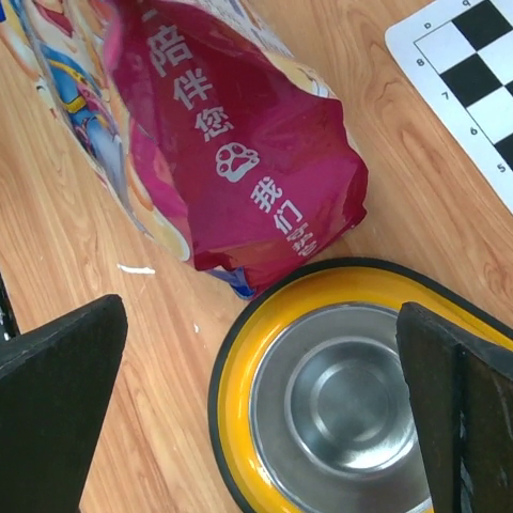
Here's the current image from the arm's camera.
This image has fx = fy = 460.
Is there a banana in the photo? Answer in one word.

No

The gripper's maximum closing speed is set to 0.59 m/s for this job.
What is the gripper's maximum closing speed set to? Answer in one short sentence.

The gripper's maximum closing speed is set to 0.59 m/s.

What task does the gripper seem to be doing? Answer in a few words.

Handling a pet bowl

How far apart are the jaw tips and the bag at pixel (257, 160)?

Roughly 9 centimetres

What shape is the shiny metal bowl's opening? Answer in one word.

Round

